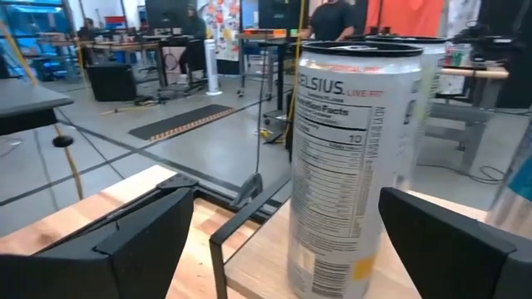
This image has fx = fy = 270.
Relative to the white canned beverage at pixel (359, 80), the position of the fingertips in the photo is lower.
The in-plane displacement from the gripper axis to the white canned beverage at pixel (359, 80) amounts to 3 centimetres right and 4 centimetres up.
